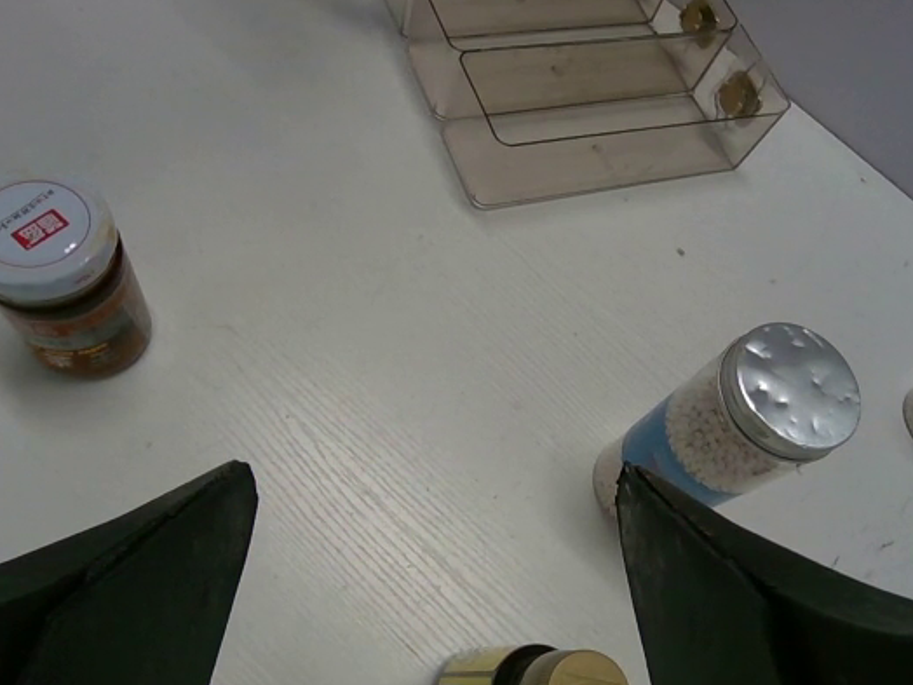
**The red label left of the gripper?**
yes

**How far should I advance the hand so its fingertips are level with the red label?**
approx. 6.1 inches

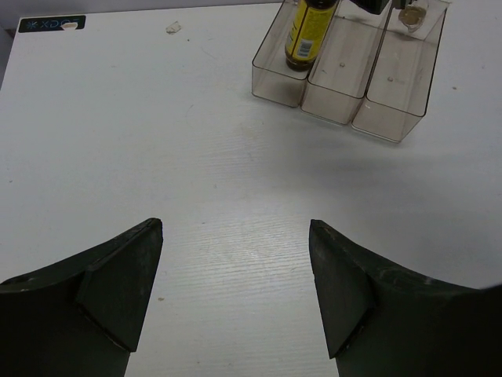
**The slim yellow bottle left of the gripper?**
no

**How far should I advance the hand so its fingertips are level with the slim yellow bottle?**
approx. 10.8 inches

